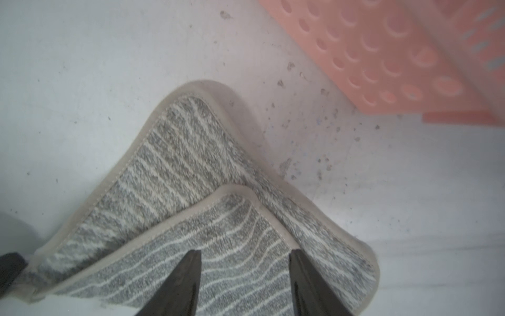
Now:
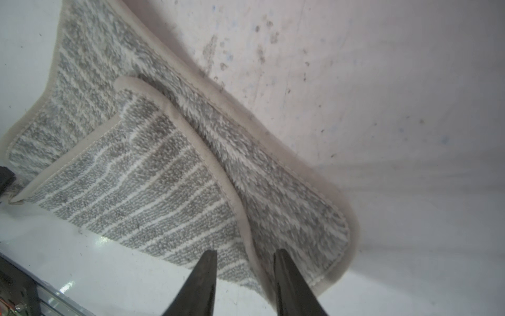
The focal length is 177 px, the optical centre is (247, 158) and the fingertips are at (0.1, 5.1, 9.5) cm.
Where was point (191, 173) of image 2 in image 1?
[272, 247]
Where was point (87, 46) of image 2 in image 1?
[179, 146]
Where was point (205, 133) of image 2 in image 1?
[283, 217]
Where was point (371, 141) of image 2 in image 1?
[375, 229]
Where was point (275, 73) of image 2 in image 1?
[327, 187]
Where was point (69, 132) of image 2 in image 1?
[135, 213]
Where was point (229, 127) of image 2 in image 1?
[304, 214]
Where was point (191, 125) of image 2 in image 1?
[271, 211]
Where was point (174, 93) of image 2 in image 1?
[260, 189]
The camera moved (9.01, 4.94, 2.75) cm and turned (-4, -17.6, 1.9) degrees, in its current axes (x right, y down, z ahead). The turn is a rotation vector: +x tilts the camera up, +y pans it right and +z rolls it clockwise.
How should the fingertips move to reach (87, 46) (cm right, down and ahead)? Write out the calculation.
In image 1: (179, 146)
Lens distortion: small
Corrected for the turn = (179, 146) rotated by (4, 17.6, -1.9) degrees = (236, 136)
Shift in x = 236 - 87 = 149 px
Pixels from centre = 236 - 247 = -11 px
Depth = (focal length · move right - pixels from centre · move ahead) / shift = (177 · 9.01 - (-11) · 2.75) / 149 = (1594.77 - (-30.25)) / 149 = 1625.02 / 149 = 10.9 cm
Right of the camera ≈ -9.9 cm
Down from the camera ≈ -6.4 cm
From the fingertips = (right, down, depth) - fingertips = (-9.9, -6.4, 10.9) - (0.1, 5.1, 9.5) = (-10.0, -11.5, 1.4) cm
Between the fingers? no
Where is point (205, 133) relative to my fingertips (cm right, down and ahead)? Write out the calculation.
In image 1: (283, 217)
Lens distortion: small
Corrected for the turn = (283, 217) rotated by (4, 17.6, -1.9) degrees = (346, 207)
Shift in x = 346 - 205 = 141 px
Pixels from centre = 346 - 247 = 99 px
Depth = (focal length · move right - pixels from centre · move ahead) / shift = (177 · 9.01 - 99 · 2.75) / 141 = (1594.77 - 272.25) / 141 = 1322.52 / 141 = 9.4 cm
Right of the camera = (x - centre x) · depth / focal length = (205 - 247) · 9.4 / 177 = -2.2 cm
Down from the camera = (y - centre y) · depth / focal length = (133 - 158) · 9.4 / 177 = -1.3 cm
From the fingertips = (right, down, depth) - fingertips = (-2.2, -1.3, 9.4) - (0.1, 5.1, 9.5) = (-2.3, -6.4, -0.1) cm
Between the fingers? no
